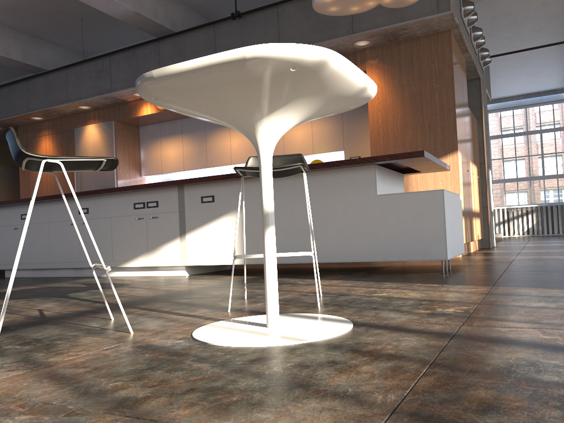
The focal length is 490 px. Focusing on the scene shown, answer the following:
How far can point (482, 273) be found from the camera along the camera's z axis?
369cm

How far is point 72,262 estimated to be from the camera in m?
5.64

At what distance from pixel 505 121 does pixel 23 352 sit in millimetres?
14582

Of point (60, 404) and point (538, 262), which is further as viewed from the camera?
point (538, 262)

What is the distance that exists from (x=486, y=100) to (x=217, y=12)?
4.69 m

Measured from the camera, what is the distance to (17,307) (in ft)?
9.87

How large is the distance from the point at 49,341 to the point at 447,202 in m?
3.00

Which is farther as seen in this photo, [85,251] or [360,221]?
[360,221]

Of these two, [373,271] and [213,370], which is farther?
[373,271]

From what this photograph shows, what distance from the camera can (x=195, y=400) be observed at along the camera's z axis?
3.61 ft

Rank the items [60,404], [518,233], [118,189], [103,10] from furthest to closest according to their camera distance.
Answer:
[518,233] > [103,10] > [118,189] > [60,404]

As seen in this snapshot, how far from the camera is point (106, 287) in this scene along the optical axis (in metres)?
4.13

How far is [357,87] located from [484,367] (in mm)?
1079

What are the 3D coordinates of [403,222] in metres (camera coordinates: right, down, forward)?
(0.82, 0.00, 3.93)

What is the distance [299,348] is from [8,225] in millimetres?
5932

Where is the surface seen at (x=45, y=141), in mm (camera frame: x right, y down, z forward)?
(-4770, -1499, 9037)

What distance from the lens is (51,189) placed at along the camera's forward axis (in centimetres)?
896

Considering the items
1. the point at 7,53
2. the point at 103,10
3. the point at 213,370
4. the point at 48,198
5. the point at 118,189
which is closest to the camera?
the point at 213,370

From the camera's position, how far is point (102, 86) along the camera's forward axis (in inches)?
303

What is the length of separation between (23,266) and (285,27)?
14.5ft

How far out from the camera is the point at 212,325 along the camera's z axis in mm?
2006

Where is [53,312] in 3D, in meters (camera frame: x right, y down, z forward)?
(-1.38, 0.50, 2.70)

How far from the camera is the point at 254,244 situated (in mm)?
4555
